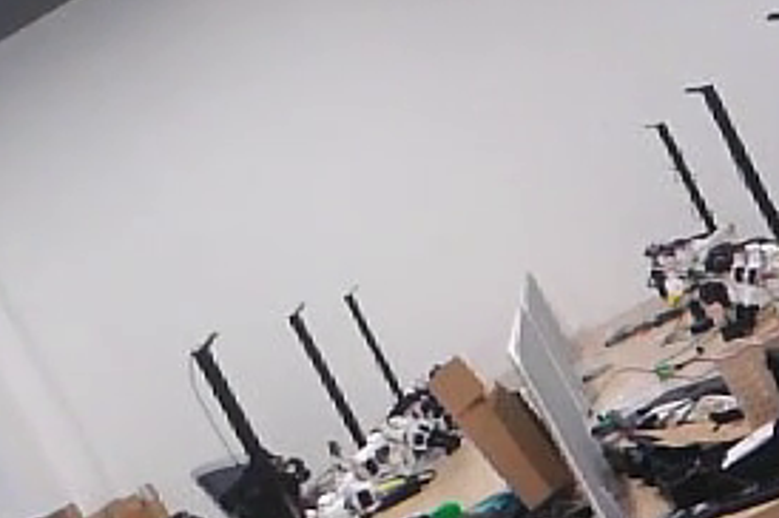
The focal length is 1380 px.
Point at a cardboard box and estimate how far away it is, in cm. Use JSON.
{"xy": [493, 414], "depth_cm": 227.1}
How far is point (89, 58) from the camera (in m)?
5.19
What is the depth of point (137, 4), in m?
5.12
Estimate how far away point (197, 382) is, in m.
5.24
